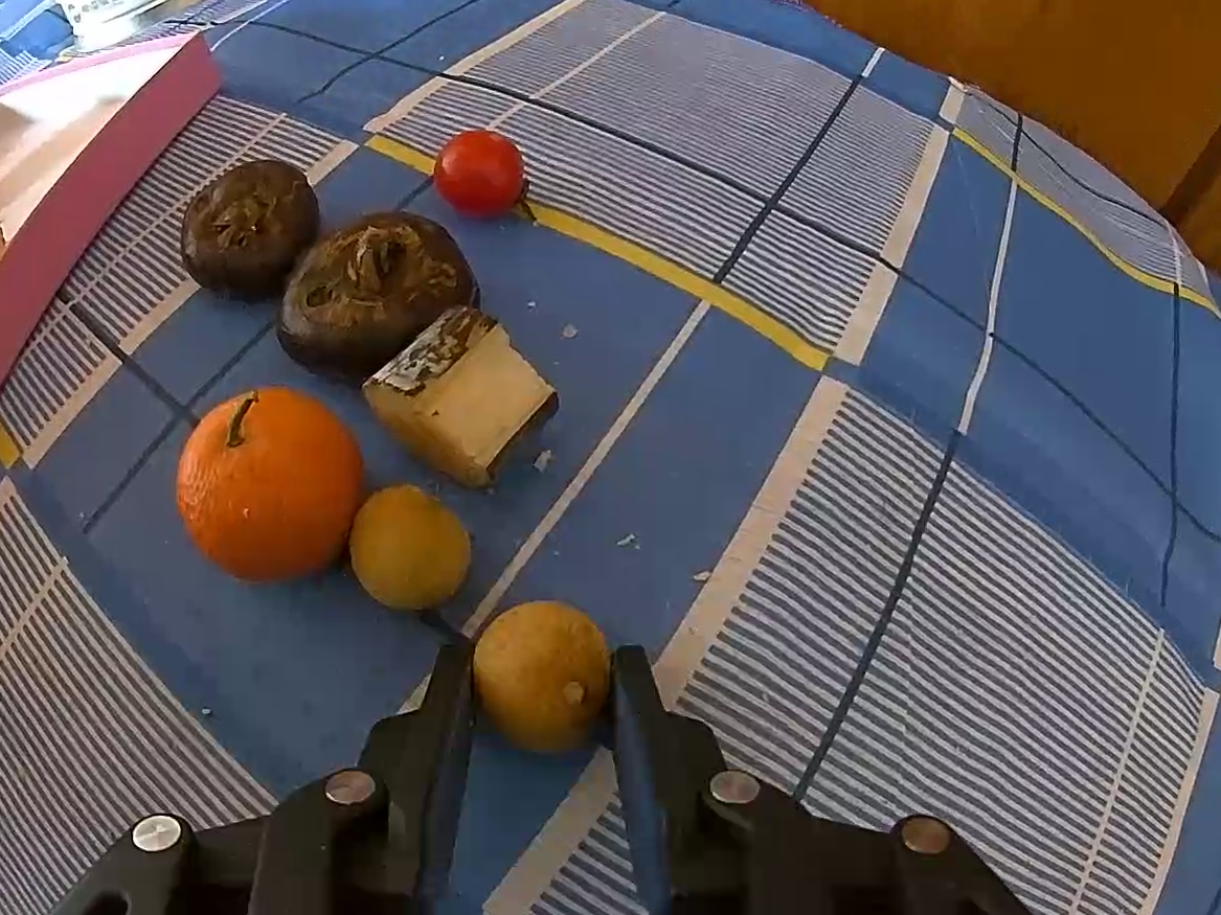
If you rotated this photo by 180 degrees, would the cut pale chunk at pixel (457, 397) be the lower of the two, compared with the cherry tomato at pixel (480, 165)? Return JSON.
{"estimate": "no"}
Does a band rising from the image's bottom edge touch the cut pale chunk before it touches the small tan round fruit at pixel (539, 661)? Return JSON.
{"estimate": "no"}
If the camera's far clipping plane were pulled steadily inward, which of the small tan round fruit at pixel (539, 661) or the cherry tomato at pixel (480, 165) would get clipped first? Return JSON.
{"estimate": "the cherry tomato"}
